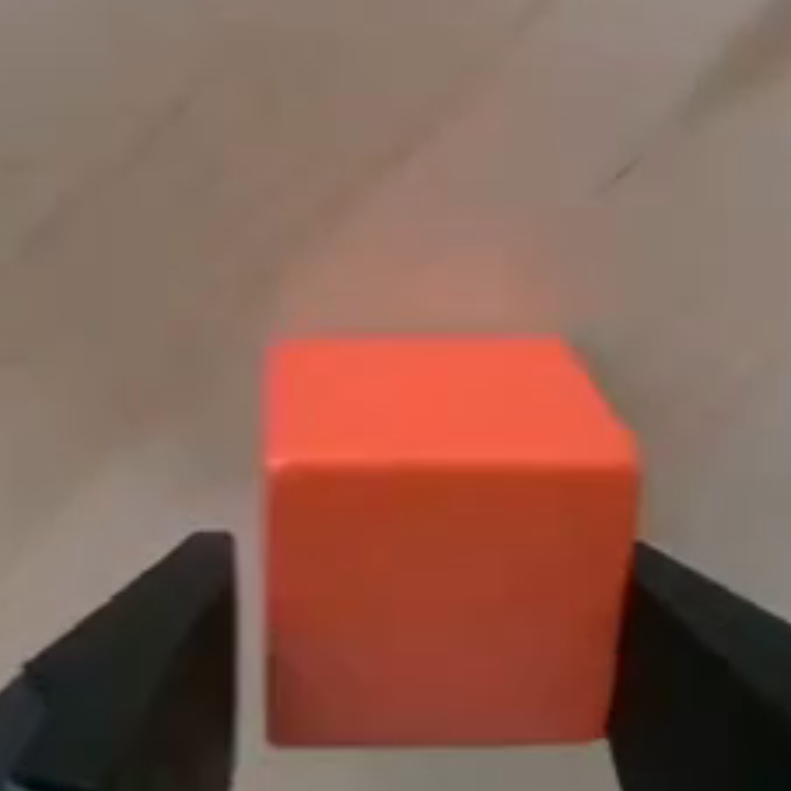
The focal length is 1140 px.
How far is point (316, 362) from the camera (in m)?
0.109
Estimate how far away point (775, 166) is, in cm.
11.2
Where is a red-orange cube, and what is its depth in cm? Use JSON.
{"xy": [446, 537], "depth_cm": 9.0}
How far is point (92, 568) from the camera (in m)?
0.126
